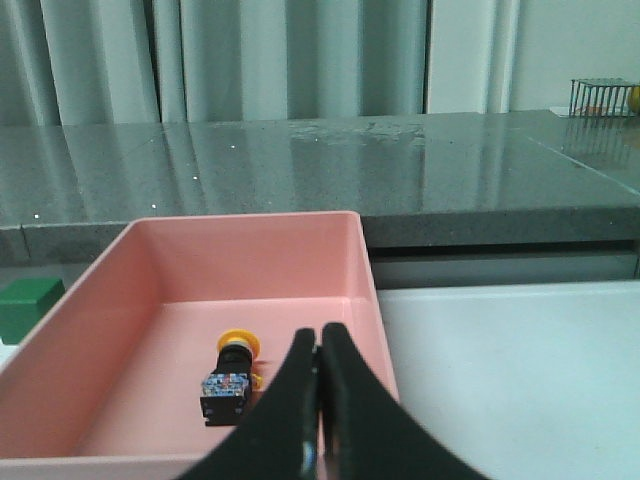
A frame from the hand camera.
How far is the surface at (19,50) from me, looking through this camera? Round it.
Depth: 111 cm.
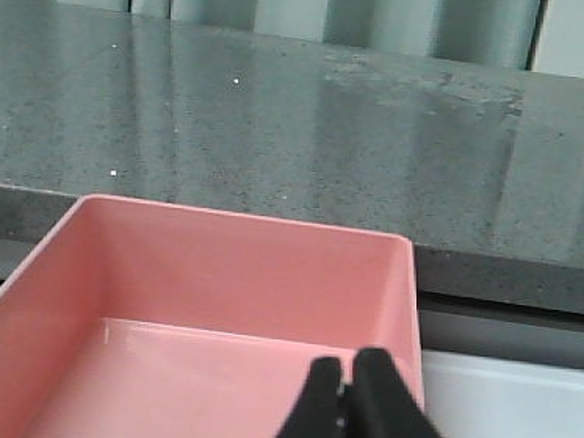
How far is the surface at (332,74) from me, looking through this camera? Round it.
Depth: 100 cm.
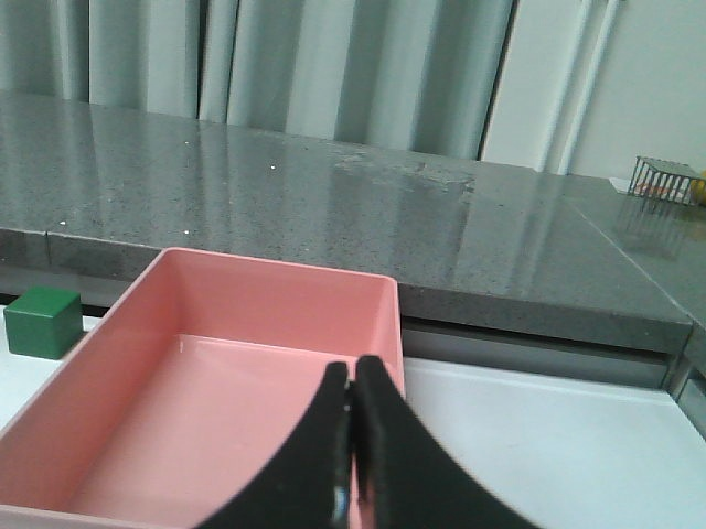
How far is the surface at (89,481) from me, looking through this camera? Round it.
Depth: 40 cm.
